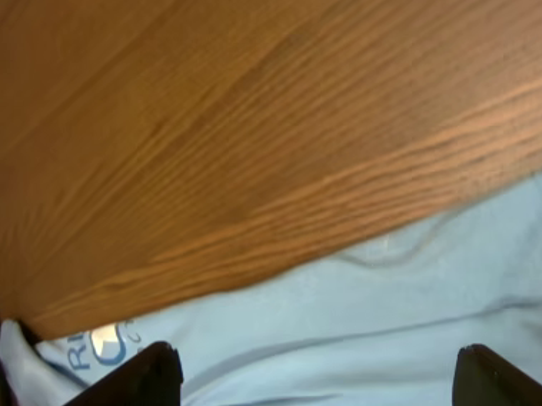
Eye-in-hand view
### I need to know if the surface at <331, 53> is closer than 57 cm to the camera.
yep

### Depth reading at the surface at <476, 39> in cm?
approx. 28.3 cm

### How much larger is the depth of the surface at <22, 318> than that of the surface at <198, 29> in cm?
approx. 20.4 cm

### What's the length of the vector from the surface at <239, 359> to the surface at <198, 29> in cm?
approx. 29.6 cm

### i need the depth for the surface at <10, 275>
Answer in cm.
approx. 64.1 cm

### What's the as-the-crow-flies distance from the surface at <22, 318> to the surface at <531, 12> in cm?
approx. 65.5 cm

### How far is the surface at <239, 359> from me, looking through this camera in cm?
approx. 40.8 cm

